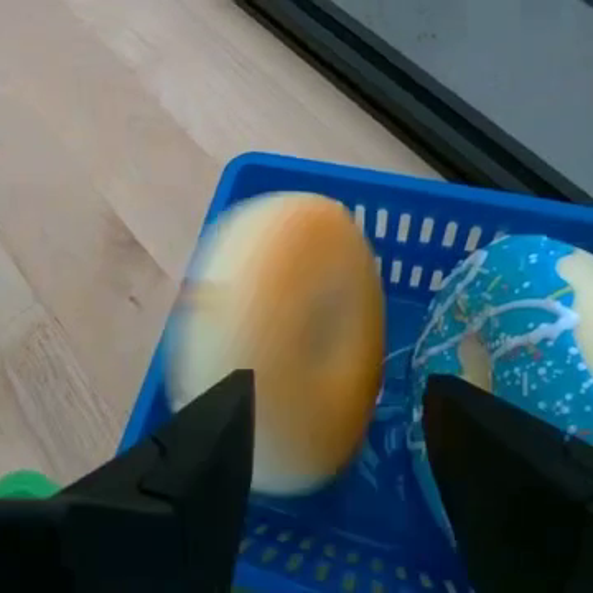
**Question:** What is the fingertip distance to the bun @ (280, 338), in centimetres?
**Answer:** 2.1

